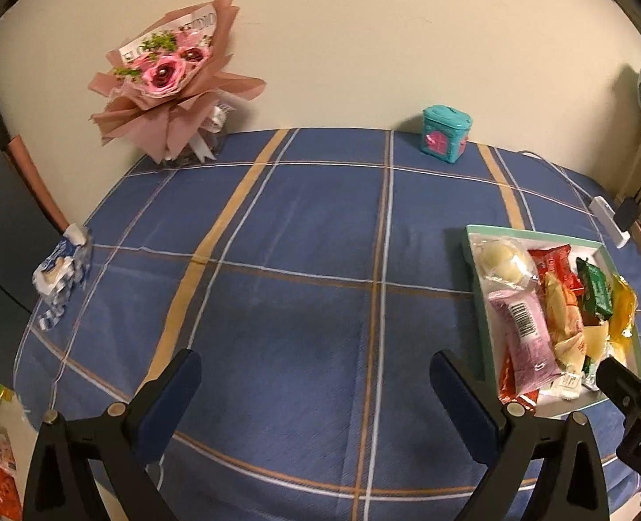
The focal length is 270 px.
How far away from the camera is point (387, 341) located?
24.9 cm

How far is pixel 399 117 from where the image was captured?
493 millimetres

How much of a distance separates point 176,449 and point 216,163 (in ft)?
1.614

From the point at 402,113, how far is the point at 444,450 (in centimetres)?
56.4

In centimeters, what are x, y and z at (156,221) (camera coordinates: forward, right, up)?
(40.3, -28.1, 7.1)

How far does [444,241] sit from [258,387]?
0.899ft

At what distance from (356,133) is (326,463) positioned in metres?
0.549

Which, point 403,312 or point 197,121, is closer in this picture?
point 403,312

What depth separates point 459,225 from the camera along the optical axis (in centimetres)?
33.5

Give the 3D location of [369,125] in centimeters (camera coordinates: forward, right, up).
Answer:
(52.2, 10.6, 28.7)

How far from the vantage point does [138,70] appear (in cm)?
30.4

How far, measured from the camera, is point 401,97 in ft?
1.503

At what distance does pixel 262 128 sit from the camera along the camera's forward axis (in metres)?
0.567

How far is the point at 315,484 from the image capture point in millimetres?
170

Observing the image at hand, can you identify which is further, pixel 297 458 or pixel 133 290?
pixel 133 290

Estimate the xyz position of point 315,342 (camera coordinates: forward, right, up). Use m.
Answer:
(0.256, -0.005, -0.079)

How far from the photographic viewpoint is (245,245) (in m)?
0.343

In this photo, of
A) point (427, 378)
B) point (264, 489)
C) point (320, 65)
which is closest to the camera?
point (264, 489)

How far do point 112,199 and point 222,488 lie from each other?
0.615 m

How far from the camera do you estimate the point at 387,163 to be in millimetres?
434

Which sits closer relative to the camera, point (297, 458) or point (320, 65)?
point (297, 458)

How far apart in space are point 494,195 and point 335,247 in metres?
0.284

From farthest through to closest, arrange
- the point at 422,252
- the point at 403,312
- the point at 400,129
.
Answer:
the point at 400,129 > the point at 422,252 > the point at 403,312
